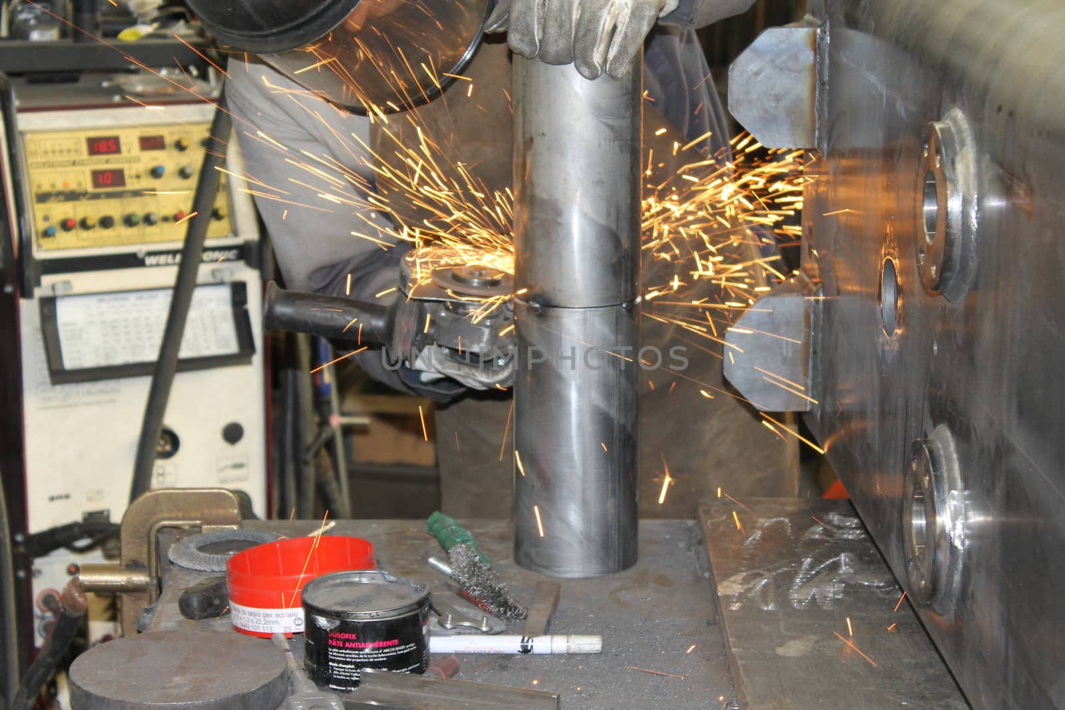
Estimate the distance between the camera and the gray work clothing seen at 487,149.
[A] 3.9 ft
[B] 6.2 ft
=> [B] 6.2 ft
Estimate the distance between the camera and the vertical metal pipe seen at 578,319.
[A] 7.8 ft
[B] 4.7 ft
=> [B] 4.7 ft
Estimate the distance between the camera and the worker's sleeve seen at 319,201.
[A] 6.3 ft
[B] 10.2 ft
=> [A] 6.3 ft
Estimate the distance between the camera and the red plastic container seen at 285,579.
[A] 4.5 ft
[B] 9.1 ft
[C] 6.4 ft
=> [A] 4.5 ft
Estimate the distance between the camera and the round metal disc seen at 214,548.
[A] 1.5 ft
[B] 2.3 ft
[C] 4.9 ft
[D] 3.3 ft
=> [C] 4.9 ft
